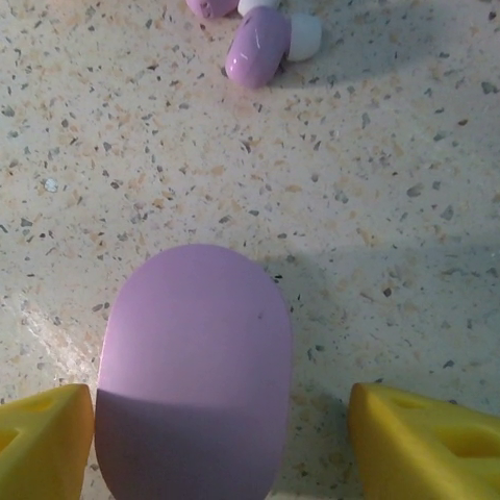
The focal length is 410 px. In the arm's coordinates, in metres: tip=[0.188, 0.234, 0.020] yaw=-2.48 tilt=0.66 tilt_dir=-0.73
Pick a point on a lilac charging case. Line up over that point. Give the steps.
Lilac charging case: at (192, 355)
Spot straight below the gripper: (220, 405)
Error right in the image ≈ -0.004 m
Error up in the image ≈ 0.012 m
Image right, in the arm's axes = (cos(yaw), sin(yaw)) = (cos(-2.48), sin(-2.48)) = (-0.789, -0.614)
Image up, in the arm's axes = (-sin(yaw), cos(yaw)) = (0.614, -0.789)
Move = error right × image right + error up × image up = -0.004 × (-0.789, -0.614) + 0.012 × (0.614, -0.789) = (0.011, -0.007) m
Goal = tip + move = (0.188, 0.234) + (0.011, -0.007) = (0.199, 0.227) m
Length of the move = √(0.011² + (-0.007)²) = 0.013 m
Lined up already (within 0.02 m)? 0.013 < 0.02, so yes
